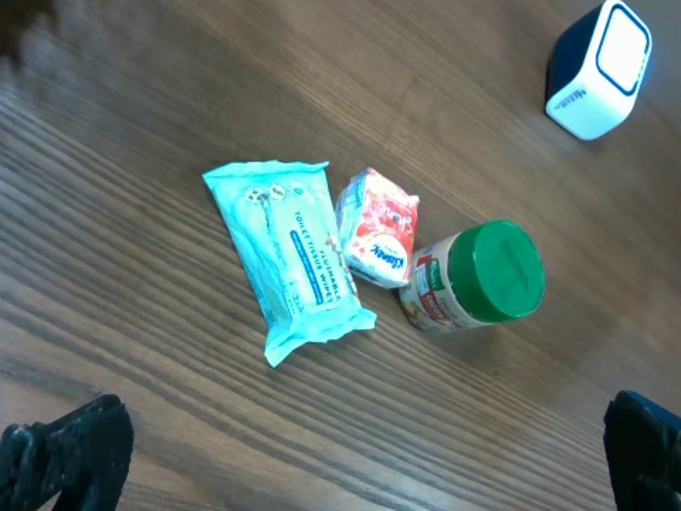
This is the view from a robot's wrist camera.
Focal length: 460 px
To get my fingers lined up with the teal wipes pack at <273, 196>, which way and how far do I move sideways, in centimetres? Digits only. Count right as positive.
-5.9
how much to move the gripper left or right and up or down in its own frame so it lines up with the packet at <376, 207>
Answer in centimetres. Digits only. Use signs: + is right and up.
[0.5, -3.7]
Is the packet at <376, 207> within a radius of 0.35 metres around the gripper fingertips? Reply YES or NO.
YES
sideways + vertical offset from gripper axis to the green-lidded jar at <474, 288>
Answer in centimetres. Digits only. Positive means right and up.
[6.5, -7.1]
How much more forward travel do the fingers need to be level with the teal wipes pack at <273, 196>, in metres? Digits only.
0.201
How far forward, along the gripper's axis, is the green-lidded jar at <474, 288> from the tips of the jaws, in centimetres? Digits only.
17.7
